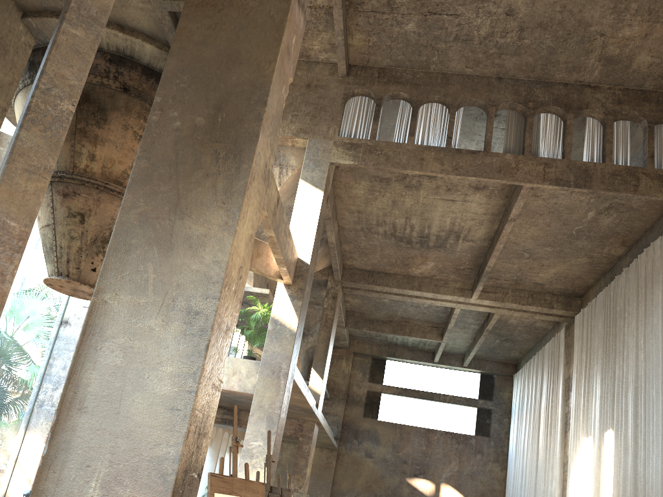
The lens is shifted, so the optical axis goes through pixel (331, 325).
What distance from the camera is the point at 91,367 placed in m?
4.60

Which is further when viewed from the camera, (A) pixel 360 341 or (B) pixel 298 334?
(A) pixel 360 341

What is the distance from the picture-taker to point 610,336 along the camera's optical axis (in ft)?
51.2

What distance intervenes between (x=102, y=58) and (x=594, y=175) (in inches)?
397

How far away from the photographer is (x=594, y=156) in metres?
12.9

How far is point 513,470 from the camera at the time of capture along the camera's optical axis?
24455 millimetres

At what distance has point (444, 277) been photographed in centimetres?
1946

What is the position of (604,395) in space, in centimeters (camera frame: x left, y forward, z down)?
(-739, 1542, 189)

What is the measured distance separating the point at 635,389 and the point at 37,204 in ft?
43.7

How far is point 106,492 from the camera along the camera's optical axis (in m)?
4.29

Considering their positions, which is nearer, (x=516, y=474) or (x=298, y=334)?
(x=298, y=334)

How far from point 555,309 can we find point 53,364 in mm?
15216

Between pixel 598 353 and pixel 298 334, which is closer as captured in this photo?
pixel 298 334

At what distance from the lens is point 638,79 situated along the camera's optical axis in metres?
12.8

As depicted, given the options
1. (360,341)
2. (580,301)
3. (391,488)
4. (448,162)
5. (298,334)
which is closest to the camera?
(298,334)

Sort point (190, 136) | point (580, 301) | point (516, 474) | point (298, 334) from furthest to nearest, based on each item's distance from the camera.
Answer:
point (516, 474), point (580, 301), point (298, 334), point (190, 136)

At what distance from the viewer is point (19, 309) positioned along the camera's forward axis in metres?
45.8

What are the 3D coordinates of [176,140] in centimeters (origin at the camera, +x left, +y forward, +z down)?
(142, 522, -170)

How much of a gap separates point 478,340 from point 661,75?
12.9m

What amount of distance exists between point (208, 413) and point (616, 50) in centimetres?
1214

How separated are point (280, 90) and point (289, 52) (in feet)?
1.50

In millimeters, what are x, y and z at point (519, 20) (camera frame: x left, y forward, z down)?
(-3909, 11826, -6343)

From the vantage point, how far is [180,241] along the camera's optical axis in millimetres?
4900
